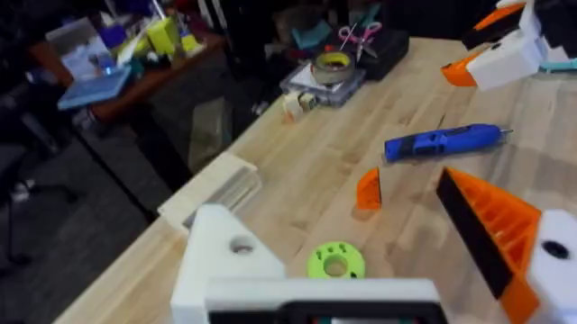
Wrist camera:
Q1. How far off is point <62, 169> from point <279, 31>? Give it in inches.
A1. Estimated: 79.1 in.

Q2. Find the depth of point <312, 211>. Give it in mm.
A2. 609 mm, roughly.

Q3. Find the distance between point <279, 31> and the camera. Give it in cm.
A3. 244.1 cm from the camera.

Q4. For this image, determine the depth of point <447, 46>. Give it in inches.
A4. It's roughly 34.7 in from the lens.

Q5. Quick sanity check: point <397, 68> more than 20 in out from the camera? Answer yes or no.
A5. Yes

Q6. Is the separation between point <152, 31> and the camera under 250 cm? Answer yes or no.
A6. Yes

